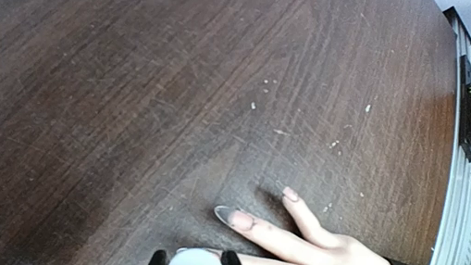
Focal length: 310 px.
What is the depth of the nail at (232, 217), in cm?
16.2
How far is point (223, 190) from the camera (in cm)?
17.2
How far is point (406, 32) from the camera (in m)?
0.32
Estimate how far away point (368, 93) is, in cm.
25.0
